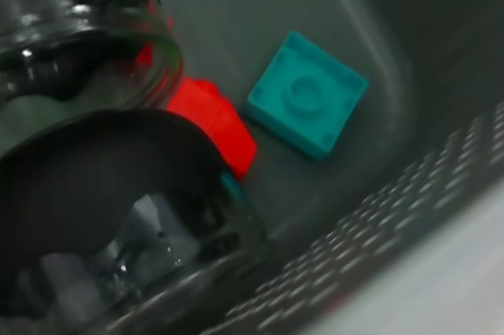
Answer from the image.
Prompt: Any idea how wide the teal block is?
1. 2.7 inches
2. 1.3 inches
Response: 2.

